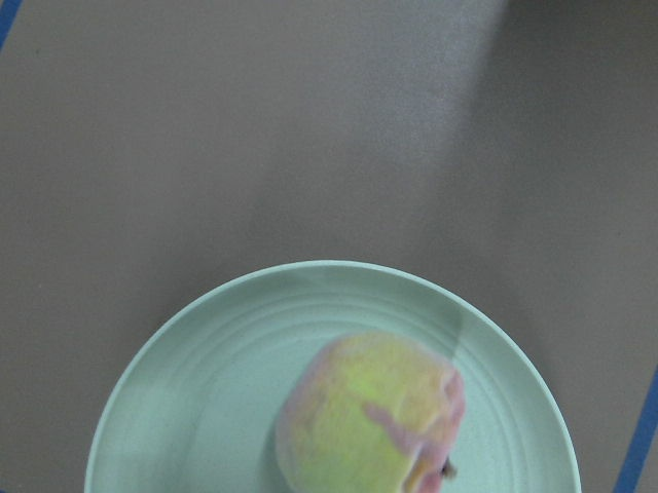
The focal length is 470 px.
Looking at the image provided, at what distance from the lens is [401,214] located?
0.25m

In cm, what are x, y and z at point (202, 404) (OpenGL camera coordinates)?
(-6.5, -8.1, -24.1)

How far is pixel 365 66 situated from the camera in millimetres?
258

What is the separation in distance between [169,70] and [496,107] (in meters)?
0.18

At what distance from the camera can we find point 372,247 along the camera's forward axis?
25.3 centimetres

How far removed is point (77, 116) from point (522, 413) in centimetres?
28.0

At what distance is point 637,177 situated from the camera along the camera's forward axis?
0.25m

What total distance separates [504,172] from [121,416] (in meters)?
0.23

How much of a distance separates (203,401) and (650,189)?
10.20 inches

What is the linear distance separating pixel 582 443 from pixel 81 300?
0.28m

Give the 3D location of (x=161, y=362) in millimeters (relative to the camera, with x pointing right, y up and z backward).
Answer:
(-80, -56, -227)

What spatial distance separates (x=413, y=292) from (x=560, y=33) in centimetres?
16.3

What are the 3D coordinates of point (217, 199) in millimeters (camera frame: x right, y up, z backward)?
(-60, 24, -256)

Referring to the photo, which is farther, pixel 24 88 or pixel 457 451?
pixel 24 88

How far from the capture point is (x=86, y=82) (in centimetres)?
26.1

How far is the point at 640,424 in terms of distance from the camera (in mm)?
247

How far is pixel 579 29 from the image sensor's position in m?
0.26

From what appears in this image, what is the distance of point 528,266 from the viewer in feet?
0.82

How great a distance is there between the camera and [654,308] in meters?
0.25
